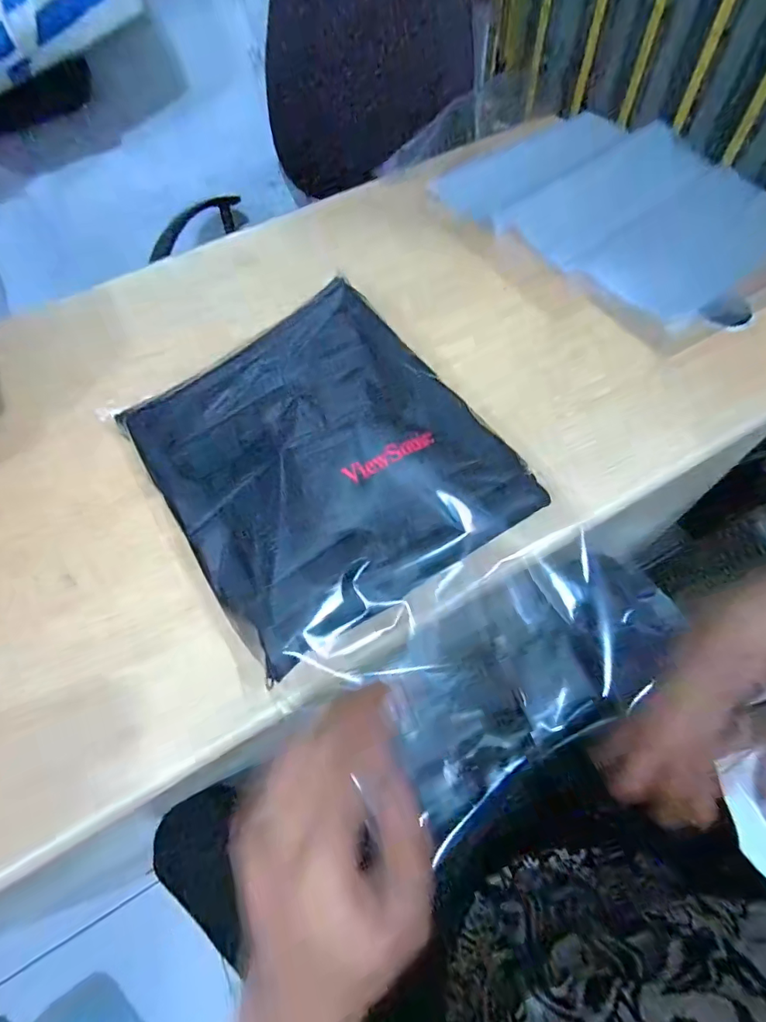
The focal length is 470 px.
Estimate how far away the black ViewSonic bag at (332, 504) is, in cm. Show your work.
Edges: (204, 578), (469, 406)
Real size ≈ 26.6 cm
Size in the image = √((469 - 204)² + (578 - 406)²) = 316 px
Distance from the camera = focal length · real size / size in the image = 470 · 26.6 / 316 = 39.6 cm
